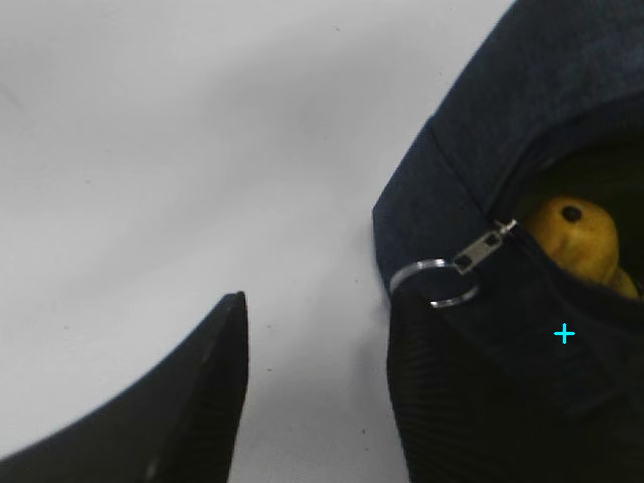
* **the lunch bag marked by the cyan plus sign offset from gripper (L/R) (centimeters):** right: 6.6
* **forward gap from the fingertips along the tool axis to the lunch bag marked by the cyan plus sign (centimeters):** 0.9
